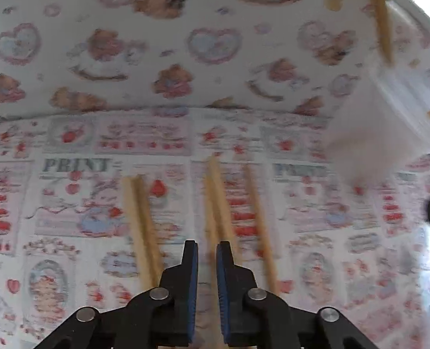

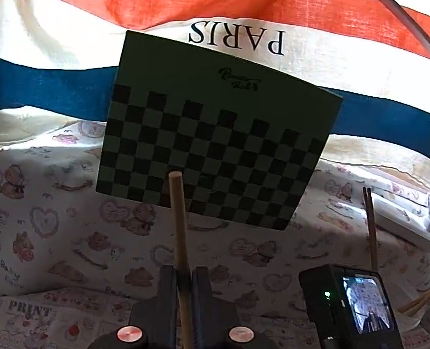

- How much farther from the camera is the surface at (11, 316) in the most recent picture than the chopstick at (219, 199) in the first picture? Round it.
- 9cm
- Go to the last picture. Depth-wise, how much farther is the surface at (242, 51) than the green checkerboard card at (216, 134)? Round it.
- 12cm
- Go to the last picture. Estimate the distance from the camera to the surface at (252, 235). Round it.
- 30cm
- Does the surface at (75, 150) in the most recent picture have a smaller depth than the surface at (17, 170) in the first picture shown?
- no
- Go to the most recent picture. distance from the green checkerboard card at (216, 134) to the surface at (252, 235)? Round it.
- 12cm
